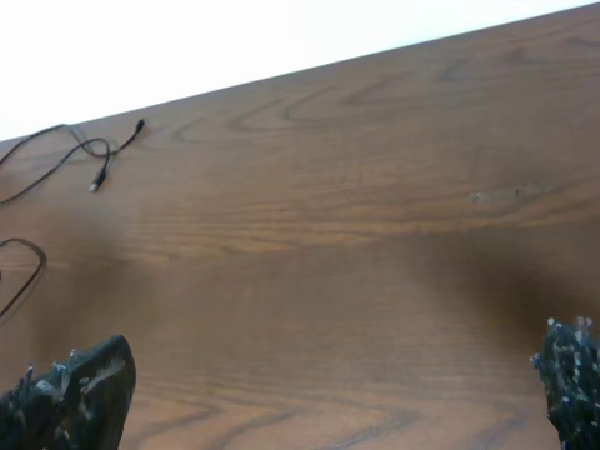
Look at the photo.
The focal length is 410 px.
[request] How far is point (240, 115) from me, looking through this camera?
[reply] 67.3 cm
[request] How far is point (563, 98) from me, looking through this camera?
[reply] 46.7 cm
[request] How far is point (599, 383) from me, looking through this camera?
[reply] 7.1 cm
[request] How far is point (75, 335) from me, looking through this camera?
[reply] 53.5 cm
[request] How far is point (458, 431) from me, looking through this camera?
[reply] 32.6 cm
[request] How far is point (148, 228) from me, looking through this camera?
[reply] 60.0 cm
